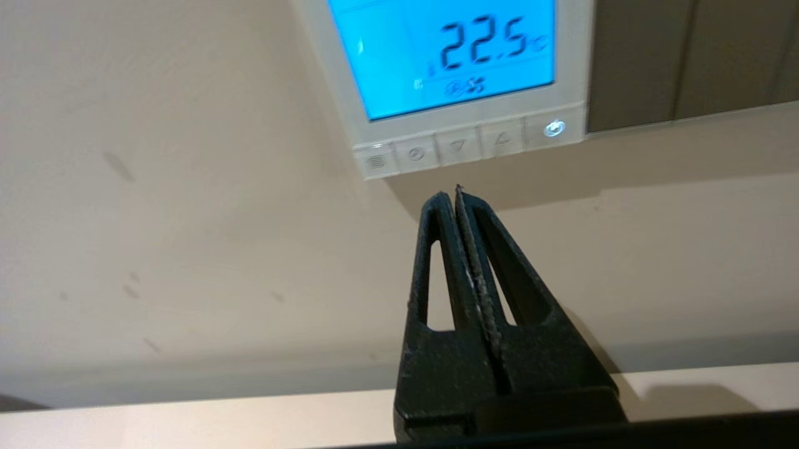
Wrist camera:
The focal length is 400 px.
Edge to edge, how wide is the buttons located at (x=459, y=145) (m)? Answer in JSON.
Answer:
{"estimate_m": 0.015}
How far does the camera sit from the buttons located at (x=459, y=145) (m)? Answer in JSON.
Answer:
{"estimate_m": 0.147}
